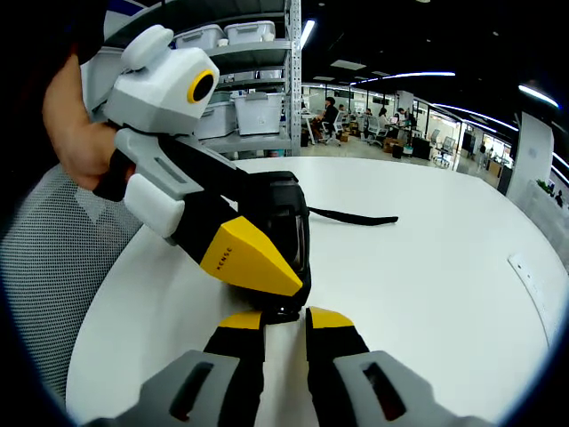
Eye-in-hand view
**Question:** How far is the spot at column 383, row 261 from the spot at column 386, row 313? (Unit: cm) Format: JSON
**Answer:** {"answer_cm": 6}

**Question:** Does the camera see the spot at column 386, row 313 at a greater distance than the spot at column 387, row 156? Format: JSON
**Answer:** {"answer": false}

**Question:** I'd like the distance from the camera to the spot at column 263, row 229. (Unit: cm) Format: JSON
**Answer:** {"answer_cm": 10}

